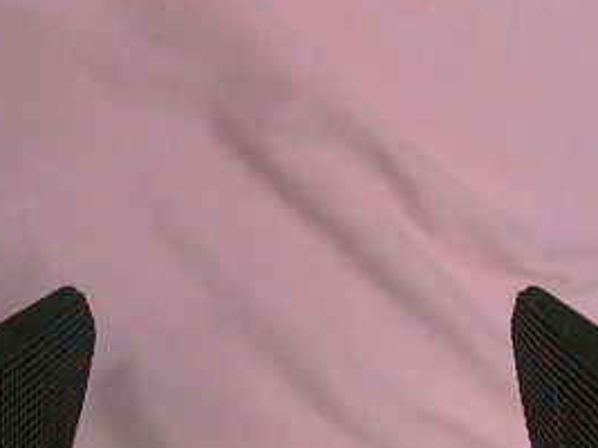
What's the camera's distance to the spot at (554, 316), in cm? Return JSON.
=> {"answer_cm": 13.3}
Give me the depth of the spot at (14, 36). Answer in cm. Return JSON.
=> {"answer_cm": 22.4}
Please report the distance between the lens and the spot at (72, 310). Answer in cm. Return JSON.
=> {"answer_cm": 14.6}
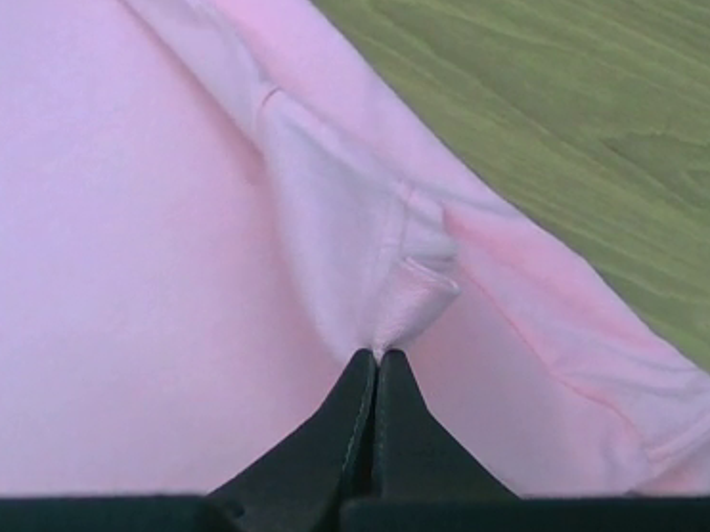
What's the camera's distance to the spot at (12, 37), in cm? Return JSON.
=> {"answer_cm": 37.3}
Give me the depth of the spot at (548, 71). Answer in cm. Return JSON.
=> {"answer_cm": 35.1}
Please report the distance between the lens and the spot at (626, 192). Answer in cm. Return JSON.
=> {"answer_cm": 32.9}
